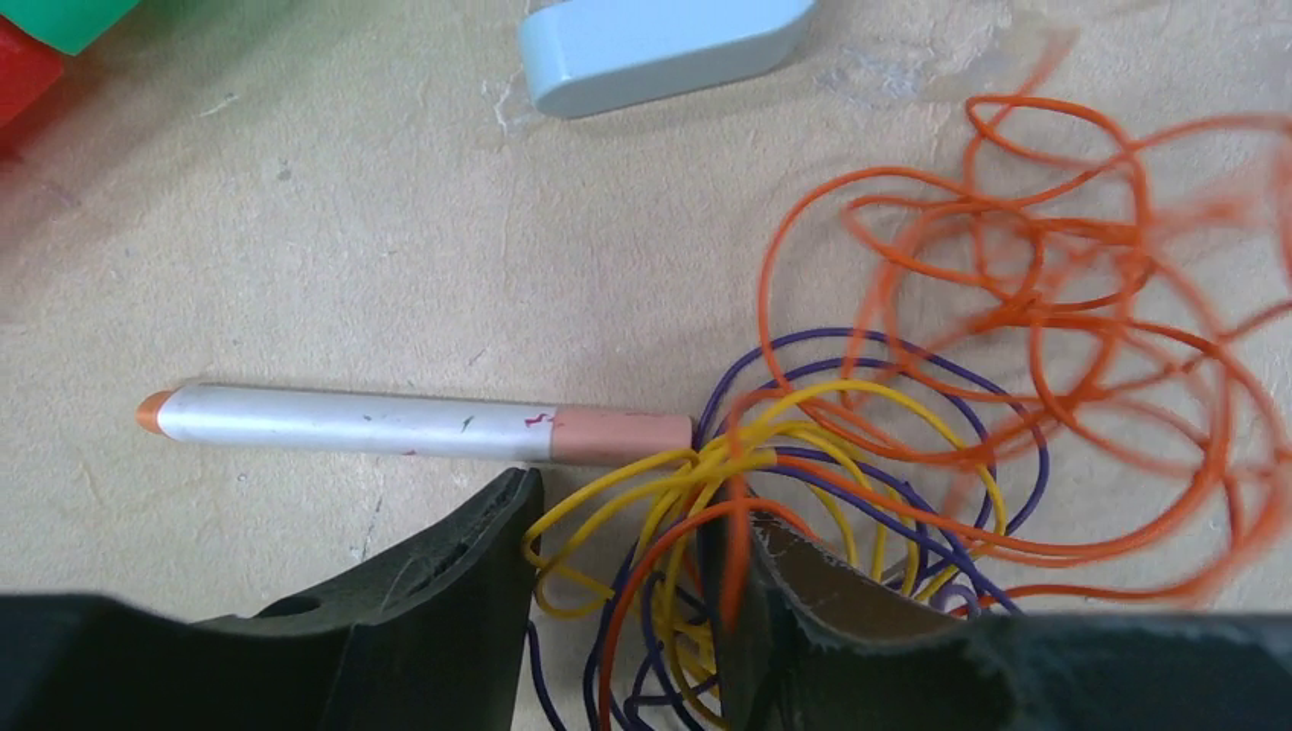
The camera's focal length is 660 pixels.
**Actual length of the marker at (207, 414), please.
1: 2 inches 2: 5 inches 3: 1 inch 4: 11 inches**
2

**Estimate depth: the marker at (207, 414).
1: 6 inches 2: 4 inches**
1

